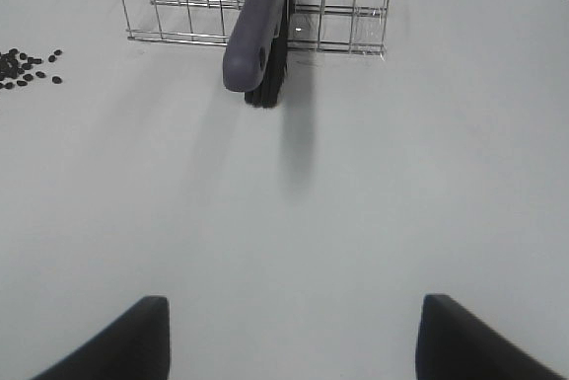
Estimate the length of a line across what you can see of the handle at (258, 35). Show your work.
True size ≈ 2.8 cm
Endpoints: (234, 29), (272, 40)
Size in pixels = √((272 − 234)² + (40 − 29)²) = 40 px
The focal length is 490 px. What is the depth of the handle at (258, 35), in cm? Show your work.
Depth = focal length × true size ÷ size in pixels = 490 × 2.8 ÷ 40 = 34.3 cm
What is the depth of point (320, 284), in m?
0.382
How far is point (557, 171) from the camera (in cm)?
46.1
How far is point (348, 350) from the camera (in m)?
0.351
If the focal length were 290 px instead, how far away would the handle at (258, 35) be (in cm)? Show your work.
Depth = focal length × true size ÷ size in pixels = 290 × 2.8 ÷ 40 = 20.3 cm
